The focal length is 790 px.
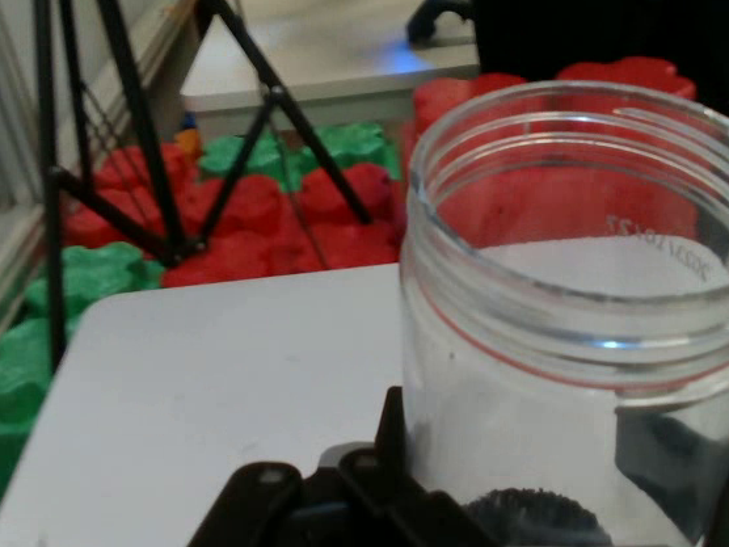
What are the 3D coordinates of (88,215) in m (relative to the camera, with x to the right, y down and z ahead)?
(-0.351, -0.073, 1.020)

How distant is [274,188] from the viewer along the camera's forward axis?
1047 mm

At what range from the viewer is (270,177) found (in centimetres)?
108.1

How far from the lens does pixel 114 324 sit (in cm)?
71.5

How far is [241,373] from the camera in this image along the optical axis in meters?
0.637

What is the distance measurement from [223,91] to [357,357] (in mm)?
715

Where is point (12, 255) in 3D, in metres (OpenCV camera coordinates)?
(-0.391, -0.020, 0.894)

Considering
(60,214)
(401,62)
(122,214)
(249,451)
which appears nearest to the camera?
(249,451)

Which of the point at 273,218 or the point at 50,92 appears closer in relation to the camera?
the point at 50,92

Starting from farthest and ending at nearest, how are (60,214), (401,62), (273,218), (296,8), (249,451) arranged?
(296,8) > (401,62) > (273,218) > (60,214) > (249,451)

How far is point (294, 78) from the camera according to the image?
50.10 inches

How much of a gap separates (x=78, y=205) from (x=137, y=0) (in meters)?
0.920

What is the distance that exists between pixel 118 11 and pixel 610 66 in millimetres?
490

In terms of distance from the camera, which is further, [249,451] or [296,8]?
[296,8]

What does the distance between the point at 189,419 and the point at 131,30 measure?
1.319 m

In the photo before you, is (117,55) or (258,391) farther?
(117,55)

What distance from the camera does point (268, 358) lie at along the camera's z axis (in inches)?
25.59

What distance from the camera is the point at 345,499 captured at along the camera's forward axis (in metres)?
0.131

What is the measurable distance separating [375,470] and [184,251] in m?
0.786

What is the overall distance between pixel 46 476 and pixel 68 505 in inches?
1.48

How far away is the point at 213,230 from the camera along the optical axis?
884 millimetres

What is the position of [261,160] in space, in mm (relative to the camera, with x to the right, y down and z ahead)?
(-144, -158, 1117)

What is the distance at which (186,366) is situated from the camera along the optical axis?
652 mm
